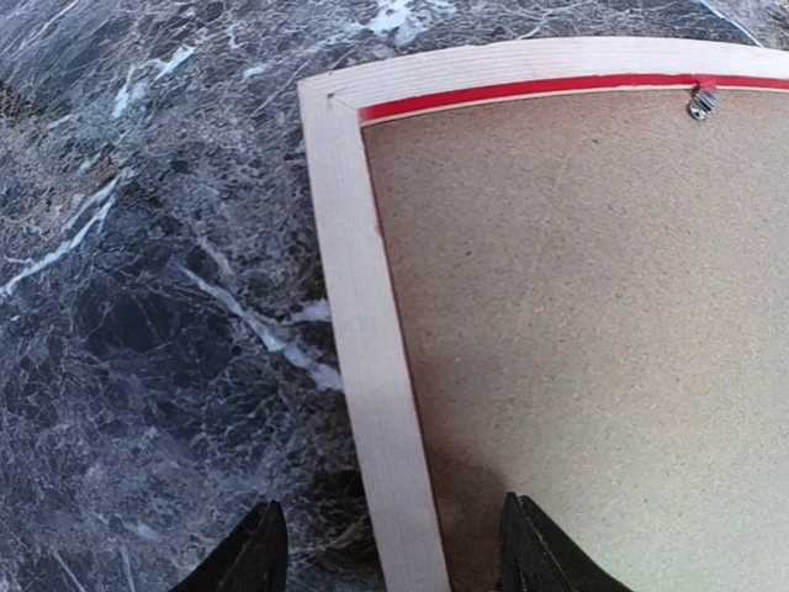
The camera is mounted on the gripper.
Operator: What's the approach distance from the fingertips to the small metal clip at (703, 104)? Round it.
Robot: 7 centimeters
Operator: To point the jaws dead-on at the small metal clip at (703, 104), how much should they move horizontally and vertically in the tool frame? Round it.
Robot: 11 centimeters right, then 11 centimeters up
